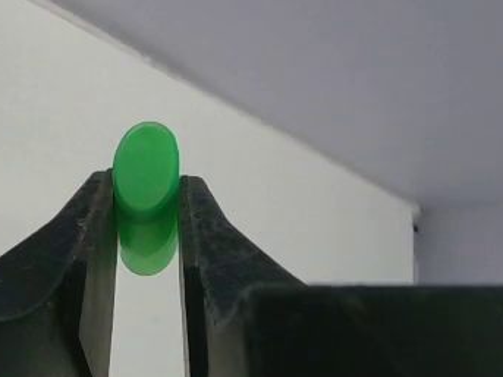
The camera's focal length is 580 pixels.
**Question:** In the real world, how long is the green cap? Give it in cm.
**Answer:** 3.6 cm

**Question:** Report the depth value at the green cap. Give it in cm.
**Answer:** 13.2 cm

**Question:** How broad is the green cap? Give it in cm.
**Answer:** 1.4 cm

